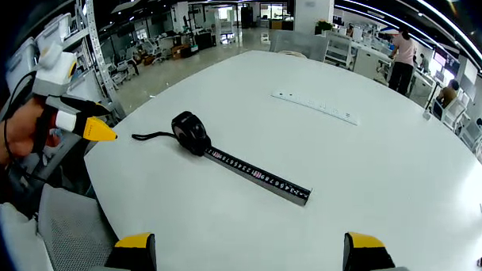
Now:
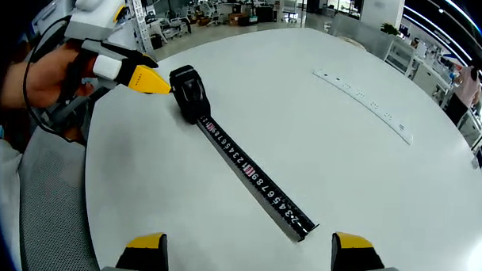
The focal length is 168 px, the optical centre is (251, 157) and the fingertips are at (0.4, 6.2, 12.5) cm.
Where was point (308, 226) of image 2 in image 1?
[307, 193]
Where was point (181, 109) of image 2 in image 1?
[188, 147]
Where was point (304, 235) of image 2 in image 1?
[307, 199]
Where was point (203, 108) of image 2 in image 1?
[206, 143]
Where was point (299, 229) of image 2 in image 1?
[303, 196]
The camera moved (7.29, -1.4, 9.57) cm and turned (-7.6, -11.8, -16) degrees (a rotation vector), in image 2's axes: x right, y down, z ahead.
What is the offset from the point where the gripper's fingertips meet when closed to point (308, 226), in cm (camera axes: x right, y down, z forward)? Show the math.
In image 1: (307, 193)
Lens distortion: small
Without the rotation = (307, 193) rotated by (7.6, 11.8, 16) degrees = (336, 192)
Shift in y = 192 − 226 = -34 px
Pixels from centre = 192 − 157 = 35 px
Depth = (focal length × move down − pixels from centre × move ahead) ÷ shift = (168 × (-1.4) − 35 × 9.57) ÷ (-34) = (-235.2 − 334.95) ÷ (-34) = -570.15 ÷ (-34) = 16.8 cm
Right of the camera ≈ 6.4 cm
Down from the camera ≈ 7.6 cm
From the fingertips = (right, down, depth) − fingertips = (6.4, 7.6, 16.8) − (0.4, 6.2, 12.5) = (6.0, 1.4, 4.3) cm
Would the fingertips close on that exact spot? no
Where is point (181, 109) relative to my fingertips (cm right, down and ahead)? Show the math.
In image 1: (188, 147)
Lens distortion: small
Without the rotation = (188, 147) rotated by (7.6, 11.8, 16) degrees = (232, 114)
Shift in x = 232 − 181 = 51 px
Pixels from centre = 232 − 251 = -19 px
Depth = (focal length × move right − pixels from centre × move ahead) ÷ shift = (168 × 7.29 − (-19) × 9.57) ÷ 51 = (1224.72 − (-181.83)) ÷ 51 = 1406.55 ÷ 51 = 27.6 cm
Right of the camera ≈ -12.4 cm
Down from the camera ≈ -8.6 cm
From the fingertips = (right, down, depth) − fingertips = (-12.4, -8.6, 27.6) − (0.4, 6.2, 12.5) = (-12.8, -14.8, 15.1) cm
Would the fingertips close on that exact spot? no
